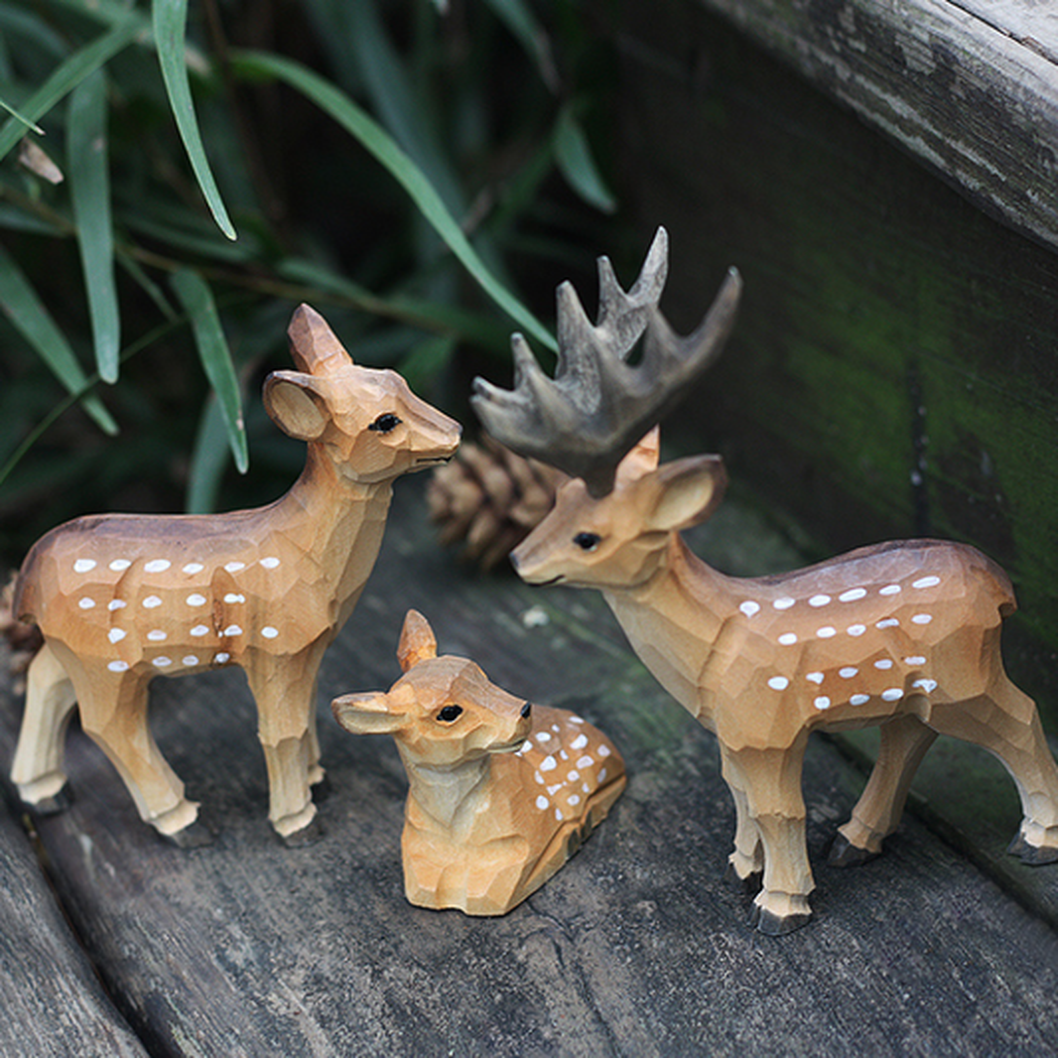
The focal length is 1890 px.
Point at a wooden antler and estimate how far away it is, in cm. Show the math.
Position in the image: (604, 374)
Endpoints: (515, 449), (733, 268)
Span in the image = √((733 − 515)² + (449 − 268)²) = 283 px
Physical span ≈ 4.9 cm
Depth = focal length × physical span ÷ span in the image = 1890 × 4.9 ÷ 283 = 32.7 cm
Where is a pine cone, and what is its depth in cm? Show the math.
Position in the image: (491, 499)
Endpoints: (431, 521), (558, 471)
Span in the image = √((558 − 431)² + (521 − 471)²) = 136 px
Physical span ≈ 3.3 cm
Depth = focal length × physical span ÷ span in the image = 1890 × 3.3 ÷ 136 = 45.9 cm
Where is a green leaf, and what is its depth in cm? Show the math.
Position in the image: (96, 217)
Endpoints: (84, 82), (108, 380)
Span in the image = √((108 − 84)² + (380 − 82)²) = 299 px
Physical span ≈ 6.7 cm
Depth = focal length × physical span ÷ span in the image = 1890 × 6.7 ÷ 299 = 42.4 cm
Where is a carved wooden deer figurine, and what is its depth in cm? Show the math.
Position in the image: (223, 592)
Endpoints: (36, 806), (405, 386)
Span in the image = √((405 − 36)² + (806 − 386)²) = 559 px
Physical span ≈ 11.0 cm
Depth = focal length × physical span ÷ span in the image = 1890 × 11.0 ÷ 559 = 37.2 cm
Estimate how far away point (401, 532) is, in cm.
49.5
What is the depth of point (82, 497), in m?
0.52
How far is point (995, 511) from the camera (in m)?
0.39
